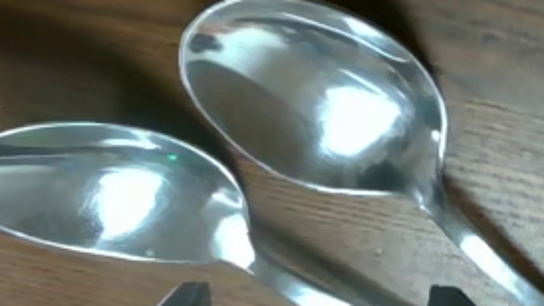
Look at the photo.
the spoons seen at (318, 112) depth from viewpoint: 13.8 cm
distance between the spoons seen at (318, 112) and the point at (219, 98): 2.2 cm
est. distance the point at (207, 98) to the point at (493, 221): 7.4 cm
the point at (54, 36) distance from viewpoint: 14.4 cm
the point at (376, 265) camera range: 16.5 cm
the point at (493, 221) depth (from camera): 15.4 cm
